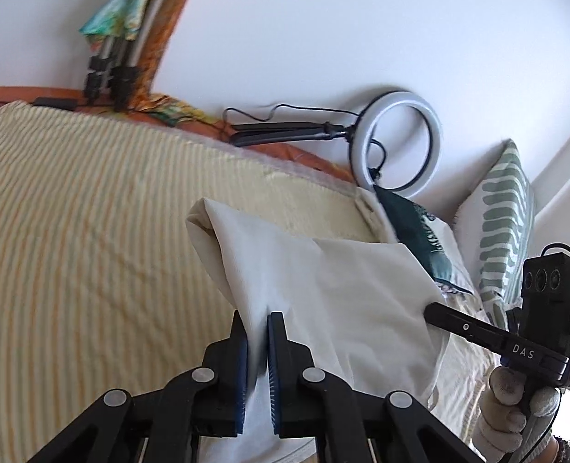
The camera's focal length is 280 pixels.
Question: From where this photo was taken, how far away is the bed at pixel <39, 279>? (in cm) Reply in plain English.
Answer: 14.2cm.

Question: Which is further off, the point at <258, 9> or the point at <120, 201>? Reply in plain English.
Answer: The farther one is the point at <258, 9>.

Question: How far away from the viewer does the white garment at pixel <352, 298> sit? (in cm) Reply in plain English.
Answer: Depth: 16.6cm.

Question: Out of the point at <227, 459> and the point at <358, 327>, which one is the farther away? Reply in plain English.
Answer: The point at <358, 327>.

Question: If I drew a straight line from the white garment at pixel <352, 298> to the bed at pixel <39, 279>, how long would it be? (in cm) Reply in plain English.
Answer: Around 21.6cm.

